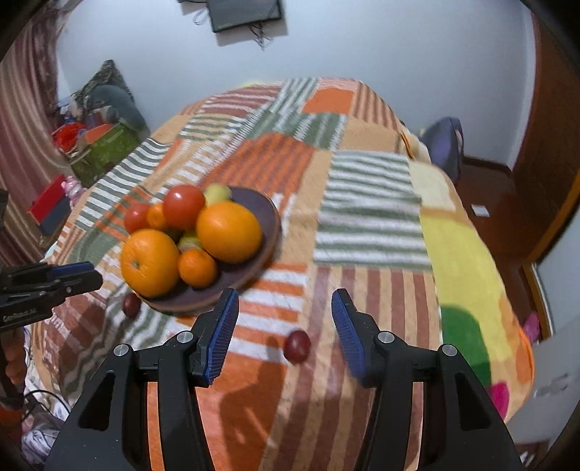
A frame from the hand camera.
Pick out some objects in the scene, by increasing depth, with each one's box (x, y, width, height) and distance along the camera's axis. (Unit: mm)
dark red grape: [283, 330, 28, 34], 157 mm
orange fruit: [120, 229, 60, 68], 174 mm
orange fruit: [196, 201, 66, 63], 190 mm
orange fruit: [178, 249, 40, 40], 191 mm
dark red grape: [123, 293, 18, 26], 194 mm
brown plate: [144, 187, 137, 126], 195 mm
red tomato: [163, 184, 42, 46], 198 mm
orange fruit: [147, 202, 22, 29], 215 mm
green fruit: [178, 231, 25, 22], 215 mm
red tomato: [124, 203, 26, 31], 234 mm
green fruit: [204, 184, 28, 22], 266 mm
dark blue backpack: [419, 117, 45, 67], 960 mm

